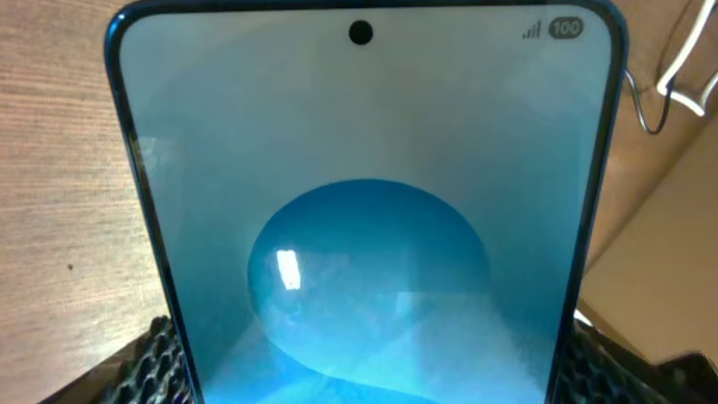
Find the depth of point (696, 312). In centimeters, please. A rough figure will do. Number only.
73
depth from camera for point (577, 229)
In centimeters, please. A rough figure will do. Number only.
8
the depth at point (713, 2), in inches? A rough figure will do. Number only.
15
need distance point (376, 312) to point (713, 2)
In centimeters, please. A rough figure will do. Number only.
48
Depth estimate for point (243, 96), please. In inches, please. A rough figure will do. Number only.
3
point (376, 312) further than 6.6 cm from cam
yes
